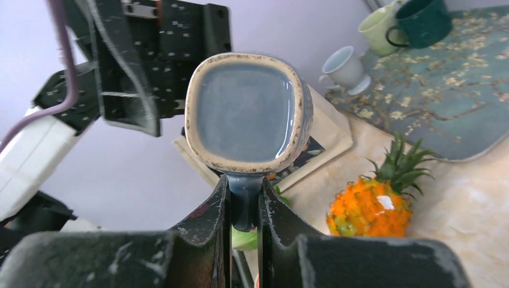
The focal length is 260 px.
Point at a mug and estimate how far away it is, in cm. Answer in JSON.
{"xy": [341, 69], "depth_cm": 59.8}
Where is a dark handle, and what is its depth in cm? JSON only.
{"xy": [395, 27], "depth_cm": 57.3}
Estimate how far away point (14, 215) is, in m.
0.353
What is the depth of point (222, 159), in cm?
9.4
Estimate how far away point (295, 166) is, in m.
0.582
